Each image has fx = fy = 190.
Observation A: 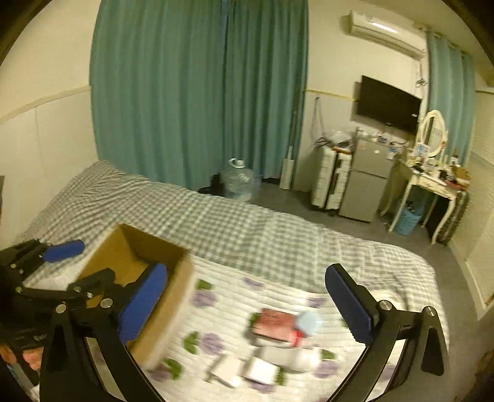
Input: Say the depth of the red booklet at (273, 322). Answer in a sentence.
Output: The red booklet at (273, 322) lies at roughly 29.7 cm from the camera.
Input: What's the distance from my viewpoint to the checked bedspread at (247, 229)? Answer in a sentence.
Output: Looking through the camera, the checked bedspread at (247, 229) is about 47.9 cm away.
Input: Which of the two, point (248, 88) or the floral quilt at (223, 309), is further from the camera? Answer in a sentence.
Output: Comparing the floral quilt at (223, 309) and point (248, 88), the more distant object is point (248, 88).
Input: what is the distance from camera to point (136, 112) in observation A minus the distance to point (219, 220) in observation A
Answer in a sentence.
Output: The front-to-back separation from point (219, 220) in observation A back to point (136, 112) in observation A is 49.7 cm.
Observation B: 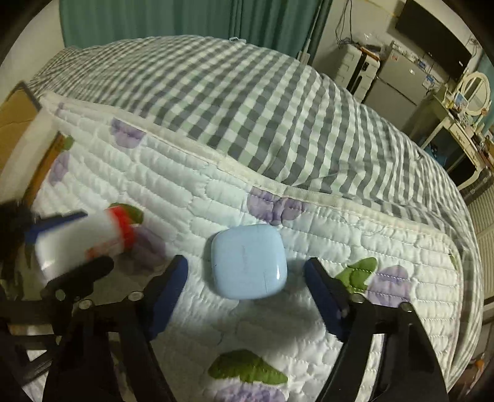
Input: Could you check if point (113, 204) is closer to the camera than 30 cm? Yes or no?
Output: Yes.
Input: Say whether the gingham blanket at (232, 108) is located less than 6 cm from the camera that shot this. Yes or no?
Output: No.
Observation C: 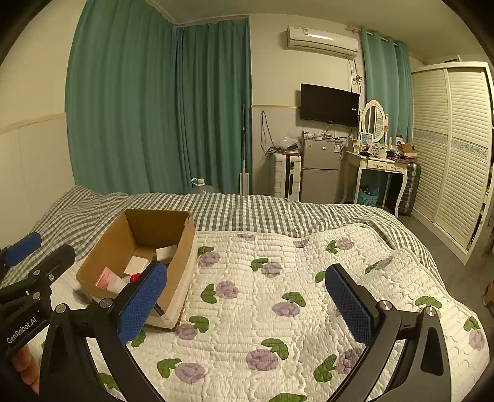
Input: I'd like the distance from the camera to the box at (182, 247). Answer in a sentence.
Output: The box at (182, 247) appears at a camera distance of 31.6 cm.
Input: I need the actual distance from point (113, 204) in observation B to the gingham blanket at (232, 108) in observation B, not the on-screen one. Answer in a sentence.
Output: As the crow flies, point (113, 204) in observation B to the gingham blanket at (232, 108) in observation B is 12.9 cm.
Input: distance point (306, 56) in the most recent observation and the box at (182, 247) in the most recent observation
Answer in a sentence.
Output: Taking depth into account, point (306, 56) in the most recent observation and the box at (182, 247) in the most recent observation are 243.5 cm apart.
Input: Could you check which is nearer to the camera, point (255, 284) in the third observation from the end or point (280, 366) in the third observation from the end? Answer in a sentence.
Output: Of point (280, 366) in the third observation from the end and point (255, 284) in the third observation from the end, the one nearer the lens is point (280, 366) in the third observation from the end.
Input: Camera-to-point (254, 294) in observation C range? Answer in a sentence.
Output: Point (254, 294) in observation C appears at a camera distance of 34.8 cm.
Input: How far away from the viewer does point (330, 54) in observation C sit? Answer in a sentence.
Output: Point (330, 54) in observation C lies at roughly 157.1 cm from the camera.
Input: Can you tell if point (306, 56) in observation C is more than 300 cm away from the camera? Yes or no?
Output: No.
